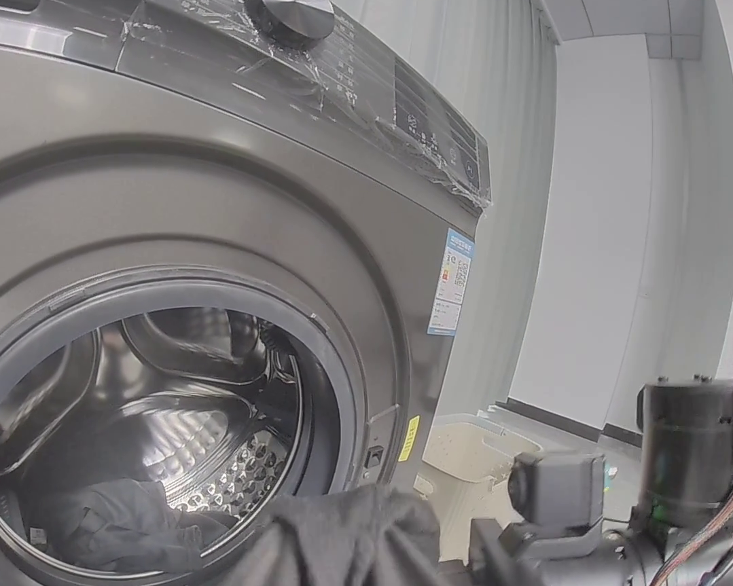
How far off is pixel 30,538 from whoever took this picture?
0.227 metres
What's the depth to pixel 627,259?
2.017 metres
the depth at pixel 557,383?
2.190 metres
